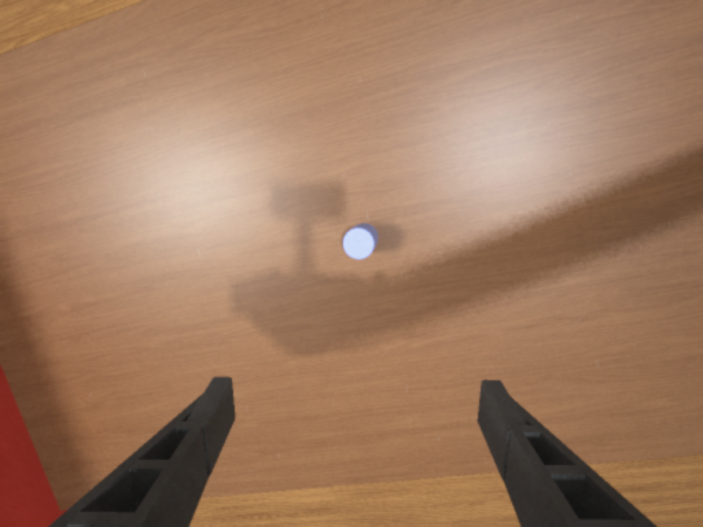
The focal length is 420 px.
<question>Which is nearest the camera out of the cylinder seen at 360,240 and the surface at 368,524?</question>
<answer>the cylinder seen at 360,240</answer>
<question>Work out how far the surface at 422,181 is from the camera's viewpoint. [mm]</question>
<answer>416 mm</answer>
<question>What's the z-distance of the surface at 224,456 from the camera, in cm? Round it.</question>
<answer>53 cm</answer>
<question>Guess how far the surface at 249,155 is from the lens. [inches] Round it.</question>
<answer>17 in</answer>
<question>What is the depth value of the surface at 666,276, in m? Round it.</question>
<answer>0.40 m</answer>
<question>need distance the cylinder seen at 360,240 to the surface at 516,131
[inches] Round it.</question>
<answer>7 in</answer>
